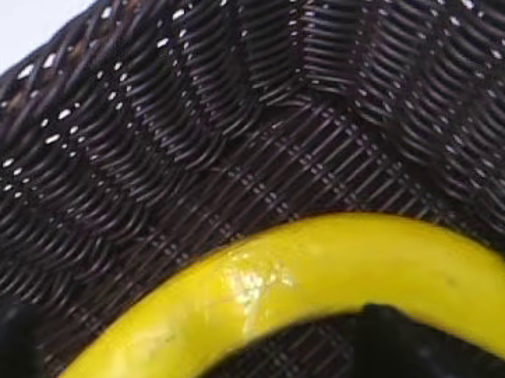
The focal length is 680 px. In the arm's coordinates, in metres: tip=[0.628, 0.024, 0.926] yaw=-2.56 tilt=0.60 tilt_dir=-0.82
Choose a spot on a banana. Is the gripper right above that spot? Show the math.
Banana: pixel (463, 293)
Going straight down, the gripper lands at: (224, 346)
Error right in the image ≈ 0.075 m
Error up in the image ≈ 0.018 m
Image right, in the arm's axes = (cos(yaw), sin(yaw)) = (cos(-2.56), sin(-2.56)) = (-0.836, -0.549)
Image up, in the arm's axes = (-sin(yaw), cos(yaw)) = (0.549, -0.836)
Move = error right × image right + error up × image up = 0.075 × (-0.836, -0.549) + 0.018 × (0.549, -0.836) = (-0.053, -0.056) m
New position = tip + move = (0.628, 0.024) + (-0.053, -0.056) = (0.575, -0.032) m
Length of the move = √((-0.053)² + (-0.056)²) = 0.077 m
Lined up (within 0.02 m)? 0.077 ≥ 0.02, so no
